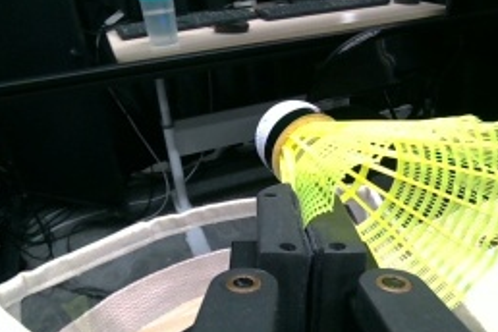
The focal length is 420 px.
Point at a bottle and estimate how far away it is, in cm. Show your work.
Pixel: (159, 18)
Edge pixels: (143, 18), (175, 14)
Span in pixels = sqrt((175 - 143)^2 + (18 - 14)^2) = 32 px
True span ≈ 8.7 cm
Depth = focal length * true span / span in pixels = 420 * 8.7 / 32 = 114.2 cm
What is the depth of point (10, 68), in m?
1.413
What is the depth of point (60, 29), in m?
1.308
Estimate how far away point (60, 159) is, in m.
1.644
